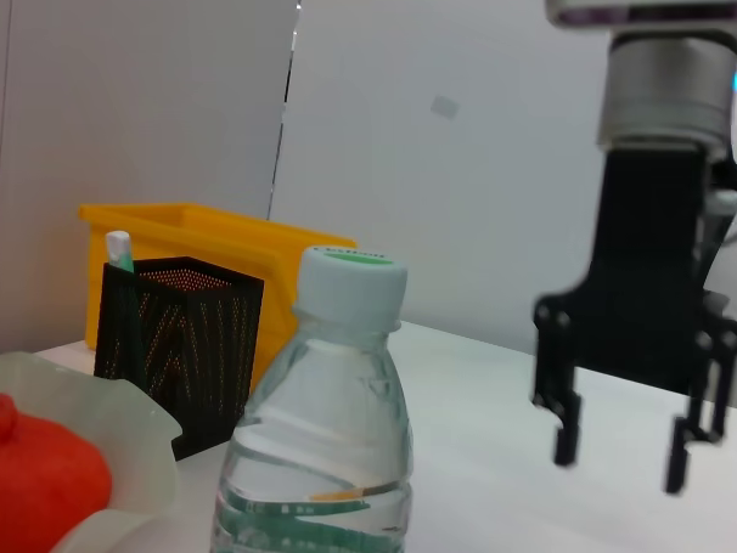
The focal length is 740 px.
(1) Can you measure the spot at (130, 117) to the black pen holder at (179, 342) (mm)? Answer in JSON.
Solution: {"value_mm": 332}
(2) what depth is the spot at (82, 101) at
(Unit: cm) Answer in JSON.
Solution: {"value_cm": 62.7}
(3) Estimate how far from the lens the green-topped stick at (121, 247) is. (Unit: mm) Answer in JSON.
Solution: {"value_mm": 451}
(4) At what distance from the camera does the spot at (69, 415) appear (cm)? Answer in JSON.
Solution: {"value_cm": 40.4}
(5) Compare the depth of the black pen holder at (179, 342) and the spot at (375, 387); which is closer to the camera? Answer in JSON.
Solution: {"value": "spot at (375, 387)"}
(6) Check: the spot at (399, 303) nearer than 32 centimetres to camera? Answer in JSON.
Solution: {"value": true}
